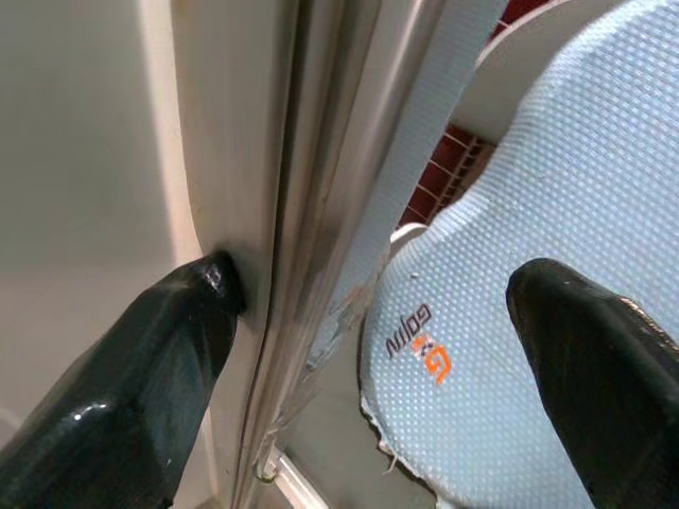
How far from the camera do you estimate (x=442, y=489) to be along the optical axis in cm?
37.8

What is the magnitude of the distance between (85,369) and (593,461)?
3.27 inches

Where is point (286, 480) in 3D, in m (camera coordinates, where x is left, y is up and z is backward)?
(0.049, -0.210, -0.388)

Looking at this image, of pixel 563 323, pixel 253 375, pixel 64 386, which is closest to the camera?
pixel 64 386

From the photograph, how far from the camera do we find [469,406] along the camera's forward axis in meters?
0.37

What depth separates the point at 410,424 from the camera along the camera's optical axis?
0.38 m

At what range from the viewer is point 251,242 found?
0.279ft

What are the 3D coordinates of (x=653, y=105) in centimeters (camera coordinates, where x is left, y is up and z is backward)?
(-22.1, 10.2, -30.2)

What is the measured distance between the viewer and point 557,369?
0.272ft

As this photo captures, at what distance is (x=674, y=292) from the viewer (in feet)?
1.02

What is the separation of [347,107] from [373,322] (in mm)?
355

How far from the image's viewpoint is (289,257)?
7.7 cm

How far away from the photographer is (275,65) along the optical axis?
0.203 ft

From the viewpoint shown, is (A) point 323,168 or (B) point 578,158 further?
(B) point 578,158

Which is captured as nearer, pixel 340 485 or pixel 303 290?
pixel 303 290

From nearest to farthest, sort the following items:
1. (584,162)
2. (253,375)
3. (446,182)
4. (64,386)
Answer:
(64,386) → (253,375) → (584,162) → (446,182)

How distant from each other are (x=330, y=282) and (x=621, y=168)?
1.058ft

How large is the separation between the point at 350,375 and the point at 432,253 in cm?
16.1

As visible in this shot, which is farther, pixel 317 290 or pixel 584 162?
pixel 584 162

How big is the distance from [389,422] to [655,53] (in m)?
0.35

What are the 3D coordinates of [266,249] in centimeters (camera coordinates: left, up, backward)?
(1.4, 0.0, -8.0)

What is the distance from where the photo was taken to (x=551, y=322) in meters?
0.09
